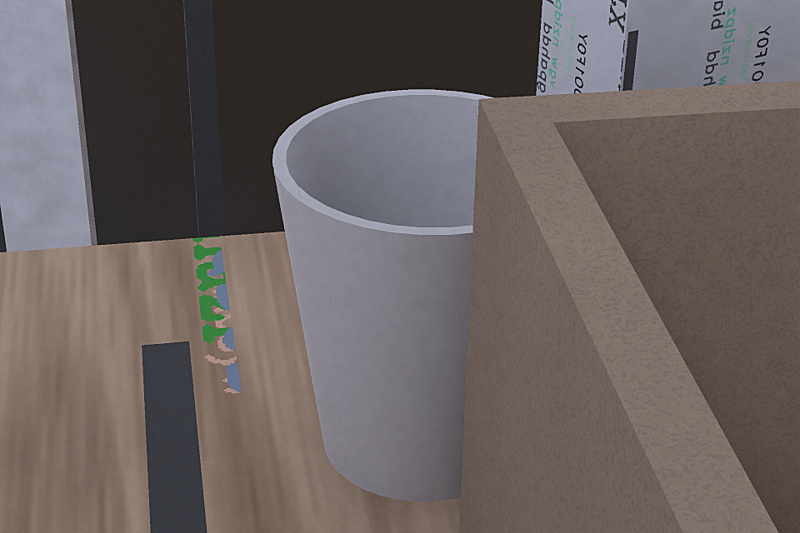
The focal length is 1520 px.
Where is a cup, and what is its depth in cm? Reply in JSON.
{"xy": [385, 280], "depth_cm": 32.2}
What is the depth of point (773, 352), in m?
0.306
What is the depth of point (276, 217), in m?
2.115
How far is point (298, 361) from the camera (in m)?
0.413
